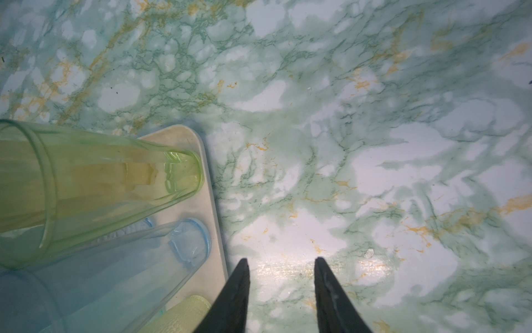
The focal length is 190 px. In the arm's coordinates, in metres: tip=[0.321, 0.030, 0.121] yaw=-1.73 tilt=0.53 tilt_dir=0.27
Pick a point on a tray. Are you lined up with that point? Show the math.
Tray: pixel (215, 230)
Going straight down, the gripper lands at: (302, 214)
Offset right in the picture ≈ -0.105 m
Offset up in the picture ≈ -0.024 m
Picture right, in the arm's axes = (cos(yaw), sin(yaw)) = (cos(-1.73), sin(-1.73)) = (-0.159, -0.987)
Picture up, in the arm's axes = (-sin(yaw), cos(yaw)) = (0.987, -0.159)
Move = offset right × picture right + offset up × picture up = -0.105 × (-0.159, -0.987) + (-0.024) × (0.987, -0.159) = (-0.007, 0.107) m
New position = tip + move = (0.321, 0.030) + (-0.007, 0.107) = (0.314, 0.137) m
Distance to move = √((-0.007)² + 0.107²) = 0.107 m
Lined up (within 0.02 m)? 0.107 ≥ 0.02, so no
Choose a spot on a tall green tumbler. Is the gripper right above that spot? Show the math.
Tall green tumbler: pixel (100, 184)
Going straight down, the gripper lands at: (302, 214)
Offset right in the picture ≈ -0.116 m
Offset up in the picture ≈ 0.037 m
Picture right, in the arm's axes = (cos(yaw), sin(yaw)) = (cos(-1.73), sin(-1.73)) = (-0.159, -0.987)
Picture up, in the arm's axes = (-sin(yaw), cos(yaw)) = (0.987, -0.159)
Move = offset right × picture right + offset up × picture up = -0.116 × (-0.159, -0.987) + 0.037 × (0.987, -0.159) = (0.055, 0.109) m
New position = tip + move = (0.321, 0.030) + (0.055, 0.109) = (0.376, 0.139) m
Distance to move = √(0.055² + 0.109²) = 0.122 m
Lined up (within 0.02 m)? 0.122 ≥ 0.02, so no
